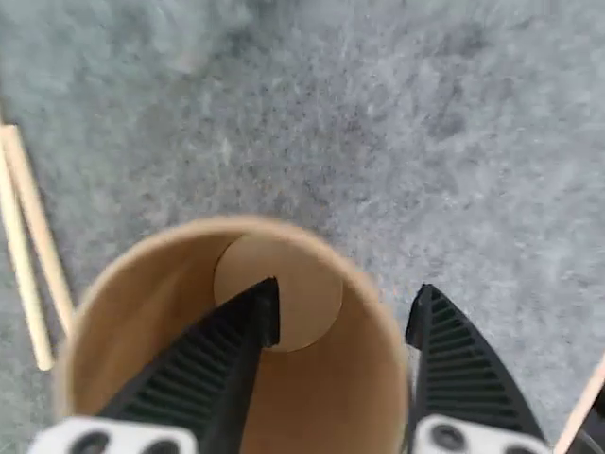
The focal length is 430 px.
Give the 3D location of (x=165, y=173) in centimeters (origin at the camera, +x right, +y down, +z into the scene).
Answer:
(-5.9, -2.2, 17.3)

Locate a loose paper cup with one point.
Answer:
[189,312]

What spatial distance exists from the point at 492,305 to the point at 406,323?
3.6 cm

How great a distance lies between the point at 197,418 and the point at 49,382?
144 mm

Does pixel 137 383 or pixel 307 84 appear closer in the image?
pixel 137 383

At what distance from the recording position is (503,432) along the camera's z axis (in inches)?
2.98

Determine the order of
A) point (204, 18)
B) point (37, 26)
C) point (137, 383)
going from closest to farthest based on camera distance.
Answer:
point (137, 383) → point (204, 18) → point (37, 26)

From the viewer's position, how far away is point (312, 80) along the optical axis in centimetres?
16.6

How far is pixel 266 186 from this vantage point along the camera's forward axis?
6.76 inches

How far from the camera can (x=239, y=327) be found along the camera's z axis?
0.109 meters

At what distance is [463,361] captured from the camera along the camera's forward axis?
0.097 metres

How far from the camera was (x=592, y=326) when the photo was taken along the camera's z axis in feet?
0.574

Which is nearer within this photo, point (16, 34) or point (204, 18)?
point (204, 18)

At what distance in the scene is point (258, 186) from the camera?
172 millimetres

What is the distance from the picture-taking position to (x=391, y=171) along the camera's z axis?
169 mm

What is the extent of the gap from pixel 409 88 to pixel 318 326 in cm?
10.3

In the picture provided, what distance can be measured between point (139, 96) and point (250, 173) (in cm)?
5.3

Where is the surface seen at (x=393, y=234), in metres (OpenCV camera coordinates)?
(0.033, 0.003, 0.172)
